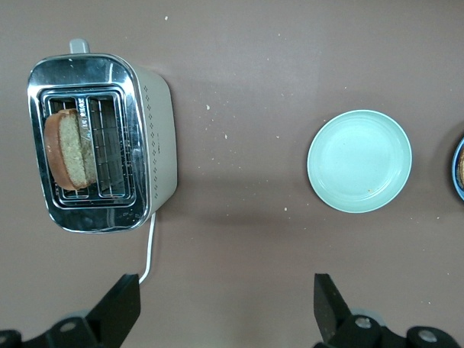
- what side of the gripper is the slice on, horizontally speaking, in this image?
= left
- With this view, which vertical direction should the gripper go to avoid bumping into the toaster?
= down
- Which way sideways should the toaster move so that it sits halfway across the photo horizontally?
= right
